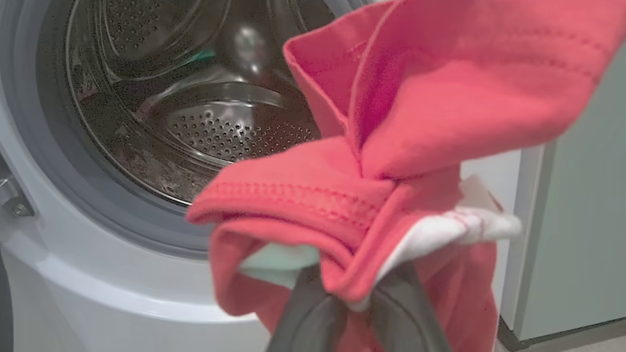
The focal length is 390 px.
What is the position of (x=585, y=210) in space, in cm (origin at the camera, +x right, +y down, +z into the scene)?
(32.7, 4.2, 42.7)

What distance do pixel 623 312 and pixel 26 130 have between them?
776 millimetres

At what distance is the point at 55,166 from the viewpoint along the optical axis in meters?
0.390

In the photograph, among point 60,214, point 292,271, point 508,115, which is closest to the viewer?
point 508,115

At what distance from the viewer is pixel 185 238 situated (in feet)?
1.453

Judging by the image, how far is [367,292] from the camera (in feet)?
0.265

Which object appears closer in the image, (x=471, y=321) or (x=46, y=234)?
(x=471, y=321)

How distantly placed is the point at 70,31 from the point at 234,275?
34.6 cm

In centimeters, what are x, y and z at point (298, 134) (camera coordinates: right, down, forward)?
(-1.5, -4.6, 43.4)

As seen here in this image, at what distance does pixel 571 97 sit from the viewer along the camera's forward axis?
66 mm

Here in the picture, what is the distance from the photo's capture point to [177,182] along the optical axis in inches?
18.37

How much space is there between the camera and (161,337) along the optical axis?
1.598 feet

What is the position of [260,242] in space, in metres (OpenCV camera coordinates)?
(-0.012, 0.016, 0.097)

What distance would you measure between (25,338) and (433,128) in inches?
22.32

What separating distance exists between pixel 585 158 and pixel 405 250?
1.371ft

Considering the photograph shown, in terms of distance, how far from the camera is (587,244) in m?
0.454

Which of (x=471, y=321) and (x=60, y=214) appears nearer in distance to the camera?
(x=471, y=321)

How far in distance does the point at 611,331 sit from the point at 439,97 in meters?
0.775

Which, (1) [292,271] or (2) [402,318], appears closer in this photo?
(2) [402,318]

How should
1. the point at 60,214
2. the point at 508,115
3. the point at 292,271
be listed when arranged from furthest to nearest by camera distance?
1. the point at 60,214
2. the point at 292,271
3. the point at 508,115

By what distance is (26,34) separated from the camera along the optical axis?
0.334 metres

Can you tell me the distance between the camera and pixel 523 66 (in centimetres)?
7.2
